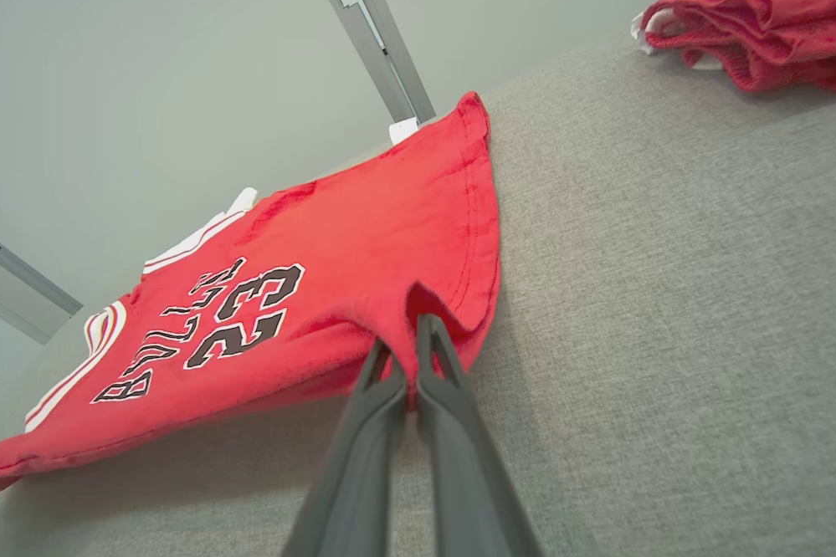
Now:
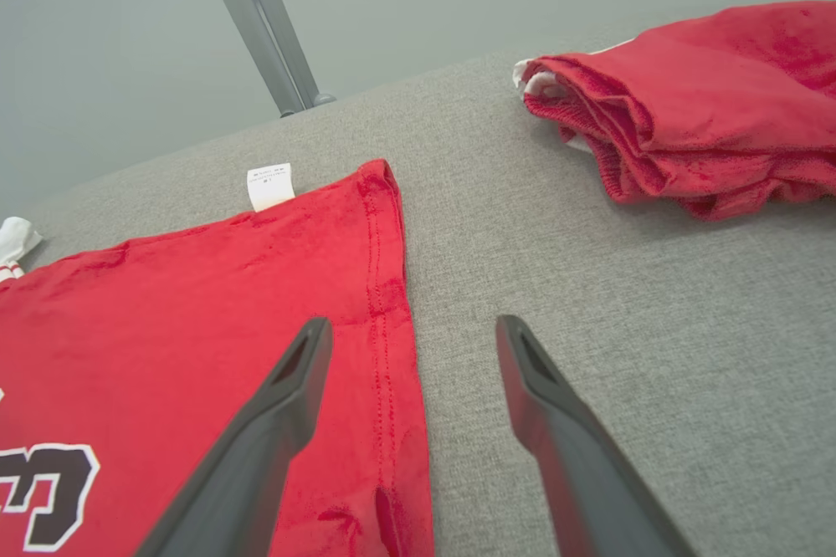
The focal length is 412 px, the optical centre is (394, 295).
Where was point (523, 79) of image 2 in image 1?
[641, 27]
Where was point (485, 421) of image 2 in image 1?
[649, 264]
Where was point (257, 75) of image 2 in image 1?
[387, 111]
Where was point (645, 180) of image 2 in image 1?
[772, 55]
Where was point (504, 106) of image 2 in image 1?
[625, 59]
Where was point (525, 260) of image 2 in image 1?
[667, 152]
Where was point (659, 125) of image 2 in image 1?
[776, 1]
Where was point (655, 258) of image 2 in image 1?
[798, 126]
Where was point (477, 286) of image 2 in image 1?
[624, 178]
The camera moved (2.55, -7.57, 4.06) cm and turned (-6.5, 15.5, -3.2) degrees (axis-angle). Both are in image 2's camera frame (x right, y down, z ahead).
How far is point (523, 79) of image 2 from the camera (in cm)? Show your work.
Same point in image 1: (641, 27)
Lens distortion: too large to triangulate
Depth: about 24.2 cm
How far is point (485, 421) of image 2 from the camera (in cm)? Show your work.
Same point in image 1: (649, 264)
Lens distortion: small
With the camera's turn undone = (649, 264) rotated by (6.5, -15.5, 3.2) degrees = (519, 233)
Parallax in y = 233 - 421 = -188 px
Pixels from centre = 233 - 295 = -62 px
Depth = (focal length * move down - pixels from centre * move ahead) / parallax = (412 * (-7.57) - (-62) * 4.06) / (-188) = (-3118.84 - (-251.72)) / (-188) = -2867.12 / (-188) = 15.3 cm
